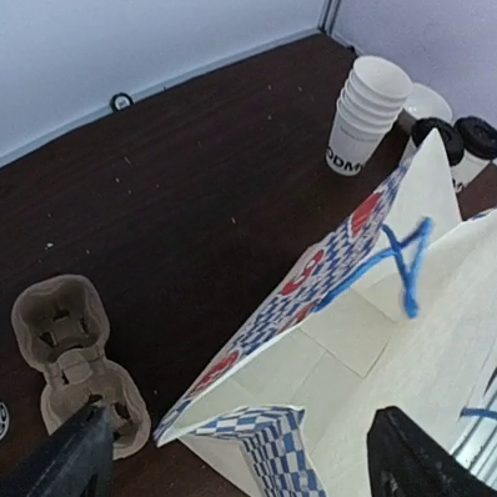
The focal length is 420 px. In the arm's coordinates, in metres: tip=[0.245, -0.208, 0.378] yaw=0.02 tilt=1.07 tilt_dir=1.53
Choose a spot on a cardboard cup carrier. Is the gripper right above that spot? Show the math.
Cardboard cup carrier: at (76, 364)
Where the gripper would land: (203, 472)
Offset right in the picture ≈ -0.137 m
Offset up in the picture ≈ 0.099 m
Picture right, in the arm's axes = (cos(yaw), sin(yaw)) = (cos(0.02), sin(0.02)) = (1.000, 0.020)
Picture up, in the arm's axes = (-sin(yaw), cos(yaw)) = (-0.020, 1.000)
Move = offset right · picture right + offset up · picture up = -0.137 · (1.000, 0.020) + 0.099 · (-0.020, 1.000) = (-0.139, 0.096) m
Goal = tip + move = (0.245, -0.208) + (-0.139, 0.096) = (0.106, -0.112) m
Length of the move = √((-0.139)² + 0.096²) = 0.169 m
Lined up (within 0.02 m)? 0.169 ≥ 0.02, so no
